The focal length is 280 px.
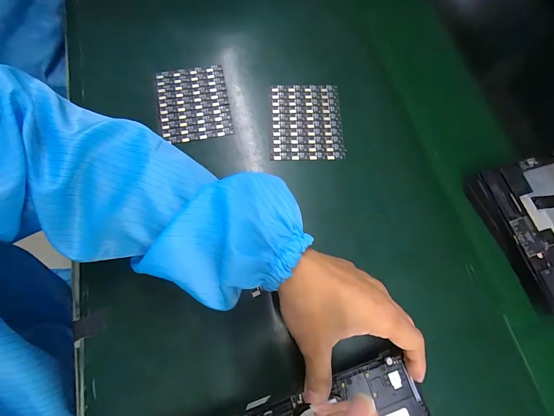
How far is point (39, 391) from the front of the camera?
0.703 ft

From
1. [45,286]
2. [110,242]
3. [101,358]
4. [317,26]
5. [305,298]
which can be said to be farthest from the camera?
[317,26]

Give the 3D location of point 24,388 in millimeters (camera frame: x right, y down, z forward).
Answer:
(-186, 133, 205)

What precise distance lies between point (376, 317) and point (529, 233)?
0.649ft

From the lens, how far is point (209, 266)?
0.681 feet

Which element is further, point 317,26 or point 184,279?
point 317,26

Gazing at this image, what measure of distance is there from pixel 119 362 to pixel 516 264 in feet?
1.27

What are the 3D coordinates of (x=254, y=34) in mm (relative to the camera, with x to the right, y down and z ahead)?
(-45, -345, 555)

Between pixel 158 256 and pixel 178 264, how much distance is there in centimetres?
1.7

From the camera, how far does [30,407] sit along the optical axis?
213 mm

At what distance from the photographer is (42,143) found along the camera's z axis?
0.20 metres

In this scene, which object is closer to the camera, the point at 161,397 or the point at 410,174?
the point at 161,397

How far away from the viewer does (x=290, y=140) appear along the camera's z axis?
314mm

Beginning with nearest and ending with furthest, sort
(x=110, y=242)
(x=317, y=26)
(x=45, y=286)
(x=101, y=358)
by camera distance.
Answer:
1. (x=110, y=242)
2. (x=101, y=358)
3. (x=45, y=286)
4. (x=317, y=26)

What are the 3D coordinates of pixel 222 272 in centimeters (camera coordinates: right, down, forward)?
(-3.7, 4.3, 18.8)

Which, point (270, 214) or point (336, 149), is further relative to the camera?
point (336, 149)

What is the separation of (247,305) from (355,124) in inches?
20.54

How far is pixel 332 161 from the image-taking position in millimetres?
308

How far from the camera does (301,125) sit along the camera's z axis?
1.050 feet

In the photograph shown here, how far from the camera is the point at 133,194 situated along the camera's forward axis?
20.8cm

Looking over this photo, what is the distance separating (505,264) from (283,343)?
23.6 centimetres

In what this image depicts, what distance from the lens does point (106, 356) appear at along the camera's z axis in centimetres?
24.7
